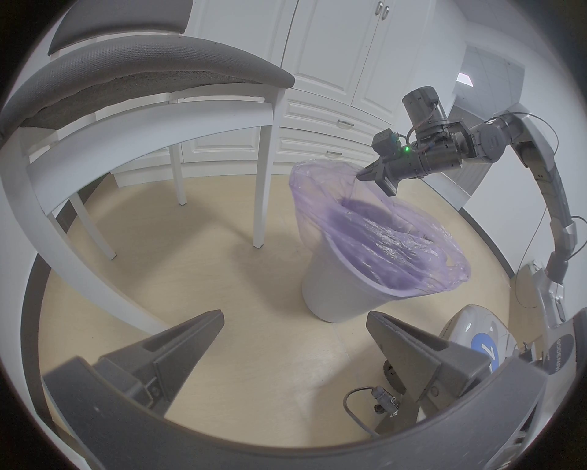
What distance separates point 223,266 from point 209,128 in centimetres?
35.9

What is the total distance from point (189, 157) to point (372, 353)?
992 mm

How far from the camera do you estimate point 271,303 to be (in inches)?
14.91

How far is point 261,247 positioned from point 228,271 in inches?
5.07

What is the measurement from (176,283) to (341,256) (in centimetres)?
40.9

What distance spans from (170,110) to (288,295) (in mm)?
420

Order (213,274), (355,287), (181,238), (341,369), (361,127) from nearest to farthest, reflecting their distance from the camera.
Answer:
(355,287) → (341,369) → (213,274) → (181,238) → (361,127)

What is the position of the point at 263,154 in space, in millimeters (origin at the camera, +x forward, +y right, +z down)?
(287, -60, -161)

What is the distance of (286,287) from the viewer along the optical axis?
1.369 ft

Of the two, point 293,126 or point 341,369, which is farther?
point 293,126

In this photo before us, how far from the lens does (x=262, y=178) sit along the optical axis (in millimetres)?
323

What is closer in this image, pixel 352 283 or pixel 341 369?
pixel 352 283

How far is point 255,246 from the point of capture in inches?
19.07

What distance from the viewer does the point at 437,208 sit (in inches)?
49.27

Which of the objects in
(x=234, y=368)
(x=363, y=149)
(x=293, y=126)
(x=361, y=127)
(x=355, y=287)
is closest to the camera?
(x=355, y=287)

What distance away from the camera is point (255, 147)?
2.288ft

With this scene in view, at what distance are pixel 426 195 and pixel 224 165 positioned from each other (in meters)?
1.996

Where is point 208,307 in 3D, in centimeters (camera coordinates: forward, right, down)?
(33.5, -20.5, 17.2)

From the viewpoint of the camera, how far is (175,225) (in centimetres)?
47.2

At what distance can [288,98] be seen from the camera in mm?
557

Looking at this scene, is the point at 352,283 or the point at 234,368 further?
the point at 234,368

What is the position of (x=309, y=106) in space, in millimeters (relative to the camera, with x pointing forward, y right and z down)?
(606, 74, -596)

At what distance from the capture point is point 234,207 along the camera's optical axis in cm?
59.7
